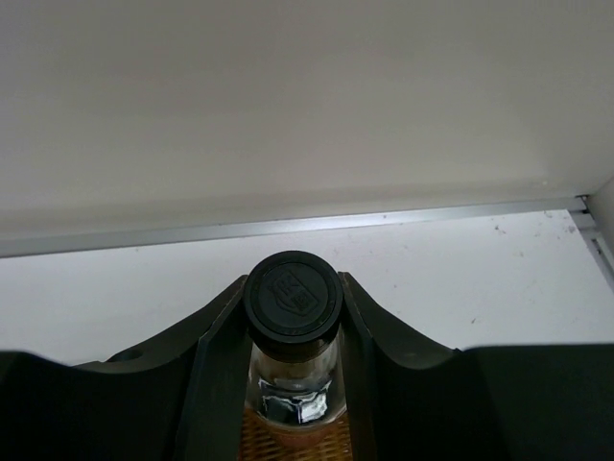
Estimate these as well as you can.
[request] distance from camera to pixel (75,224)? Reply in plain English.
[reply] About 47.4 cm from the camera.
[request] Tell me the distance from the camera to pixel (271,348). Reply in plain English.
[reply] 12.0 cm.
[request] I want to know how far pixel (254,308) is from the camera. Reply in plain English.
[reply] Its depth is about 12.0 cm.
[request] Need the farther of pixel (424,117) and pixel (541,424) from the camera. Reply in plain English.
[reply] Pixel (424,117) is more distant.
[request] does pixel (443,424) exceed 7.1 cm in distance from the camera
Yes or no?
[reply] no
[request] Find the distance between pixel (443,424) and pixel (424,117). Reply in plain English.
[reply] 38.9 cm
[request] So how far is pixel (59,191) from pixel (254,308)? Reply in plain English.
[reply] Straight line: 40.2 cm.
